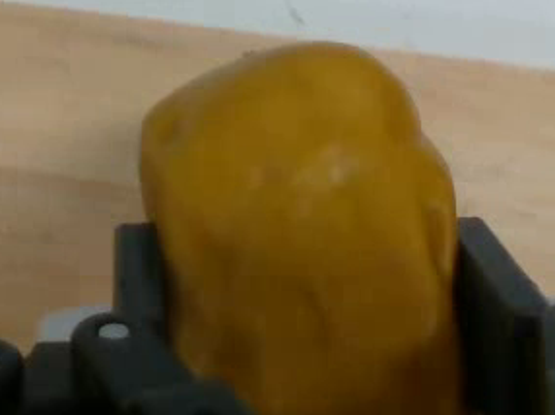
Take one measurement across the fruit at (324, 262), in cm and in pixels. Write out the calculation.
Actual size ≈ 4.3 cm
Endpoints: (171, 286), (455, 242)
Size in pixels = √((455 - 171)² + (286 - 242)²) = 287 px
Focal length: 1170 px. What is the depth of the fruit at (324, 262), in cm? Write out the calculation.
Depth = focal length × actual size / size in pixels = 1170 × 4.3 / 287 = 17.5 cm
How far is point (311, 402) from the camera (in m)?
0.170
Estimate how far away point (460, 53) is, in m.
0.332
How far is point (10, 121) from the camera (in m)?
0.319
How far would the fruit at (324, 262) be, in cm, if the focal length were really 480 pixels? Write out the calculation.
Depth = focal length × actual size / size in pixels = 480 × 4.3 / 287 = 7.2 cm
